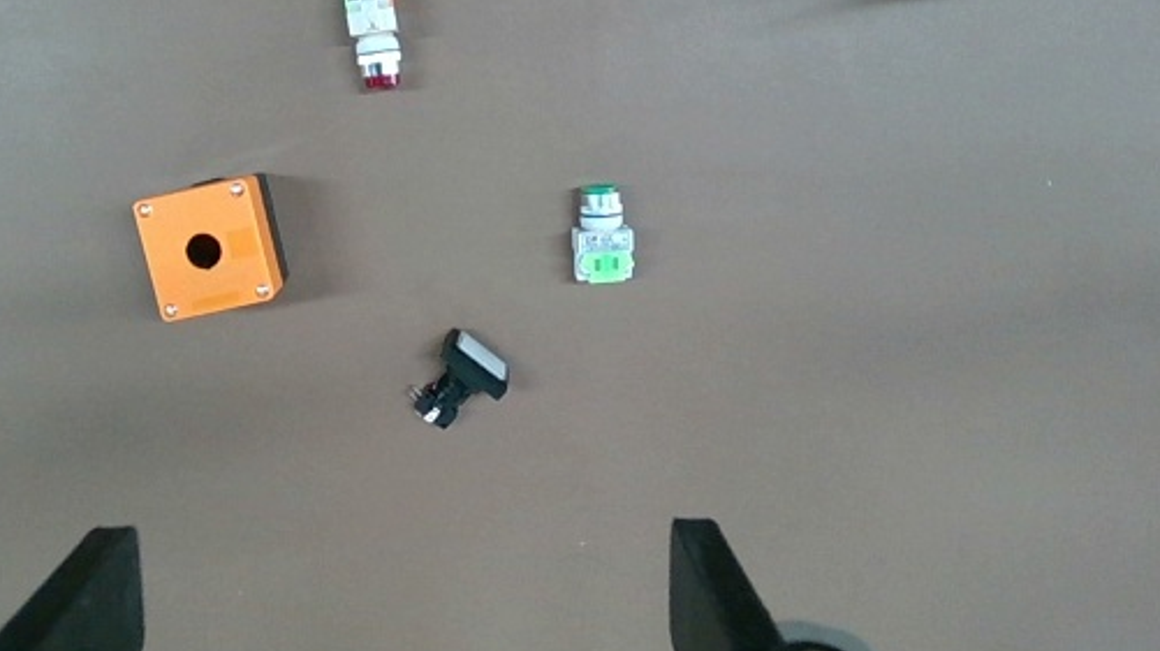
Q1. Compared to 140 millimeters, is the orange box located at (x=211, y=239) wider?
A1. no

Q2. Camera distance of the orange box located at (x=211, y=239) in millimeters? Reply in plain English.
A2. The orange box located at (x=211, y=239) appears at a camera distance of 554 millimeters.

